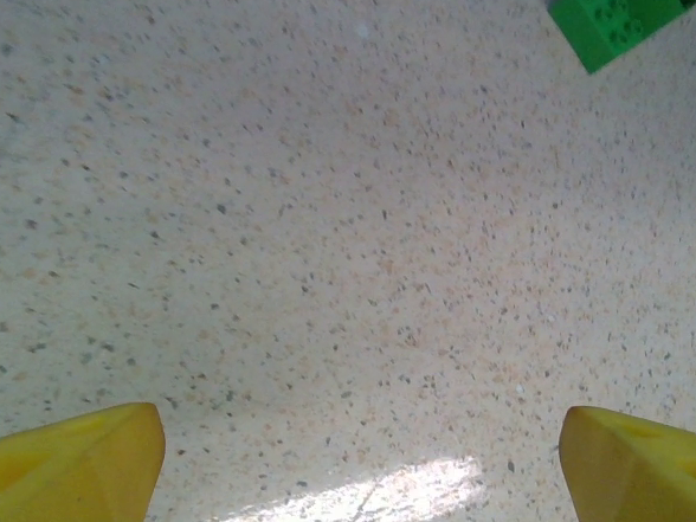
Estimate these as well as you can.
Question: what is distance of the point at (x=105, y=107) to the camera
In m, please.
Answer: 0.181

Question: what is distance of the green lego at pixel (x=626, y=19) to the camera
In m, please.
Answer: 0.269

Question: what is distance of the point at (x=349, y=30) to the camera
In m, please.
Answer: 0.225

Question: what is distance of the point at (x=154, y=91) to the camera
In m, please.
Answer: 0.188

